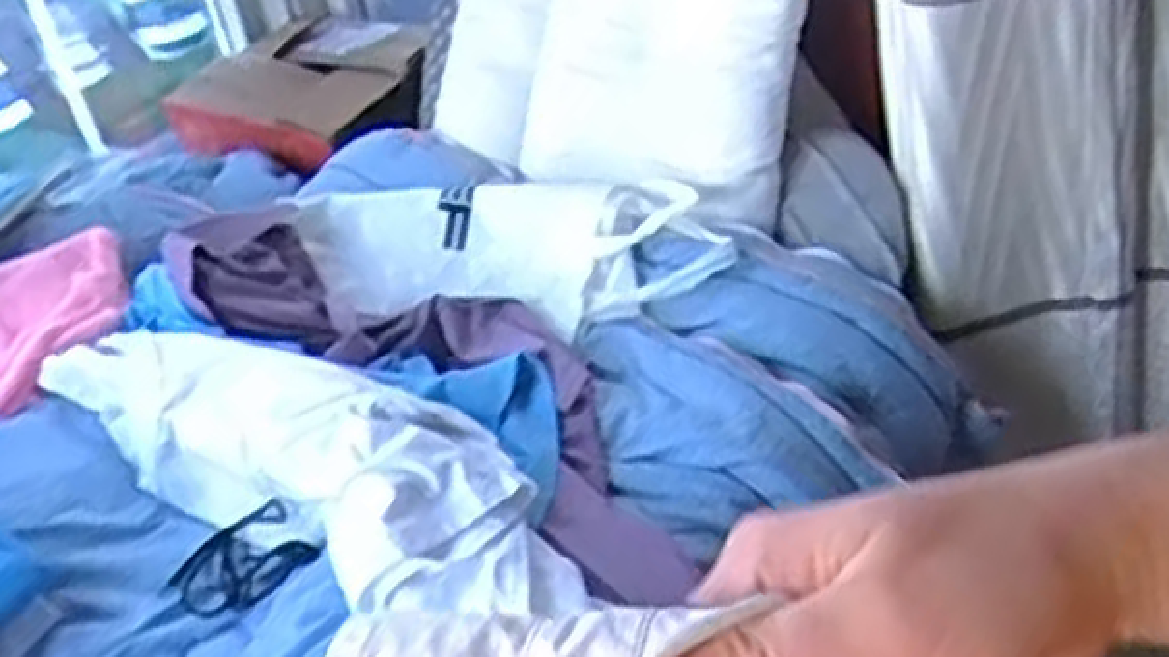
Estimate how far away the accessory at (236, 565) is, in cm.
104.8
